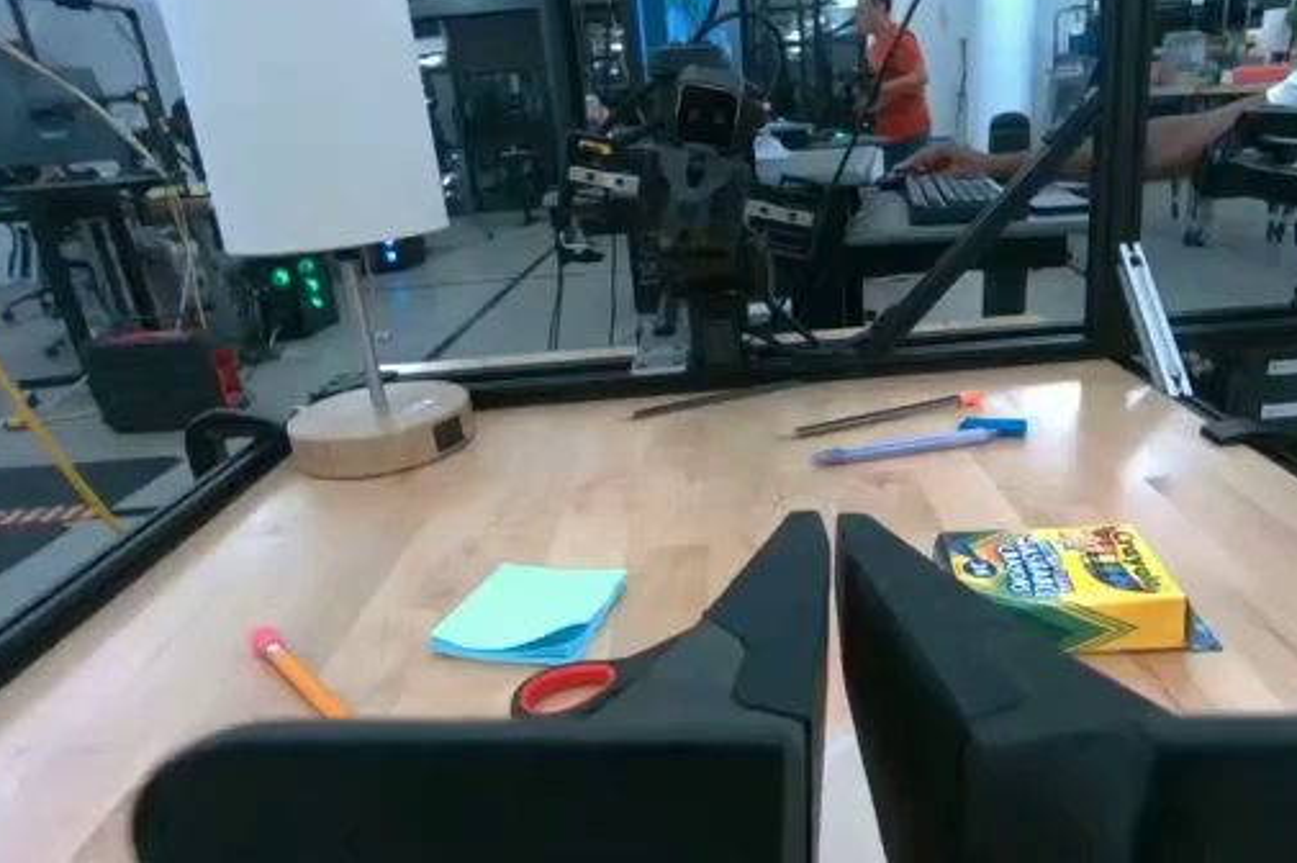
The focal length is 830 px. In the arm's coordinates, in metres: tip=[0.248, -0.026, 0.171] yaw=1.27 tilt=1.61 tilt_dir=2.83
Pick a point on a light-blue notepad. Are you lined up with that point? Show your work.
Light-blue notepad: pixel (530, 617)
Going straight down, the gripper lands: below the image
Error right in the image ≈ -0.136 m
Error up in the image ≈ 0.270 m
Image right, in the arm's axes = (cos(yaw), sin(yaw)) = (cos(1.27), sin(1.27)) = (0.296, 0.955)
Image up, in the arm's axes = (-sin(yaw), cos(yaw)) = (-0.955, 0.296)
Move = error right · image right + error up · image up = -0.136 · (0.296, 0.955) + 0.270 · (-0.955, 0.296) = (-0.298, -0.050) m
Target = tip + move = (0.248, -0.026) + (-0.298, -0.050) = (-0.050, -0.076) m
Distance to move = √((-0.298)² + (-0.050)²) = 0.302 m
Lined up (within 0.02 m)? 0.302 ≥ 0.02, so no
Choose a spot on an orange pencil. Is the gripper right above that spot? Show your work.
Orange pencil: pixel (268, 640)
Going straight down, the gripper lands: below the image
Error right in the image ≈ -0.267 m
Error up in the image ≈ 0.261 m
Image right, in the arm's axes = (cos(yaw), sin(yaw)) = (cos(1.27), sin(1.27)) = (0.296, 0.955)
Image up, in the arm's axes = (-sin(yaw), cos(yaw)) = (-0.955, 0.296)
Move = error right · image right + error up · image up = -0.267 · (0.296, 0.955) + 0.261 · (-0.955, 0.296) = (-0.328, -0.178) m
Target = tip + move = (0.248, -0.026) + (-0.328, -0.178) = (-0.080, -0.204) m
Distance to move = √((-0.328)² + (-0.178)²) = 0.373 m
Lined up (within 0.02 m)? 0.373 ≥ 0.02, so no
